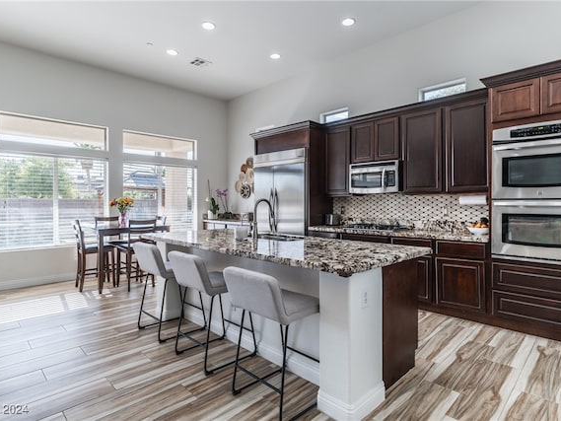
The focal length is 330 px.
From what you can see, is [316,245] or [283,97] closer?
[316,245]

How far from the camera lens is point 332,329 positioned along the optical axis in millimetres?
1902

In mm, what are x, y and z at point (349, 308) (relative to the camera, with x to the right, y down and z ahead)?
(388, 546, 1821)

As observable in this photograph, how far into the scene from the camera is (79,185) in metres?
5.44

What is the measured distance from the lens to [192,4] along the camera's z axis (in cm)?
376

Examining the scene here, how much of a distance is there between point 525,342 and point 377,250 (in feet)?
6.03

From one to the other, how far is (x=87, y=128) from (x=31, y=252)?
2134mm

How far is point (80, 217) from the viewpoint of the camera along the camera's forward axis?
5.45 metres

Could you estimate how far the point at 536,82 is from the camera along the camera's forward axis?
2.89 meters

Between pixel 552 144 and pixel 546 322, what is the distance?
1.58 metres

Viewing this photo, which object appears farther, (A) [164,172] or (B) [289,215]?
(A) [164,172]

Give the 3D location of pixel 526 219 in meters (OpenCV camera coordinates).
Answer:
(2.26, 0.08, 2.94)

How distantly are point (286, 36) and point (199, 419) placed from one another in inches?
175

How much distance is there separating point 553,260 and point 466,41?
2.67m

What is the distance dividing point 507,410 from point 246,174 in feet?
18.6

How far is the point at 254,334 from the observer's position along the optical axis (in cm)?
272

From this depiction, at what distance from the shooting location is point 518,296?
302 cm

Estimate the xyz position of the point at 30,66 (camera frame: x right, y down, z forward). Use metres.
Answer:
(-3.69, -2.12, 4.91)

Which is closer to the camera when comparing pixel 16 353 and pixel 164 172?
pixel 16 353

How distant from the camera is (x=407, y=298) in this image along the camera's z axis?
2278 mm

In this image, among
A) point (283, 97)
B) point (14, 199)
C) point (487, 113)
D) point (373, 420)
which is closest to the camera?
point (373, 420)

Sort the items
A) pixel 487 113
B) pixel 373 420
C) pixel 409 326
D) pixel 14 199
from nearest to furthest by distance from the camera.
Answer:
pixel 373 420
pixel 409 326
pixel 487 113
pixel 14 199

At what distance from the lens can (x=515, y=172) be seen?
3.02 m
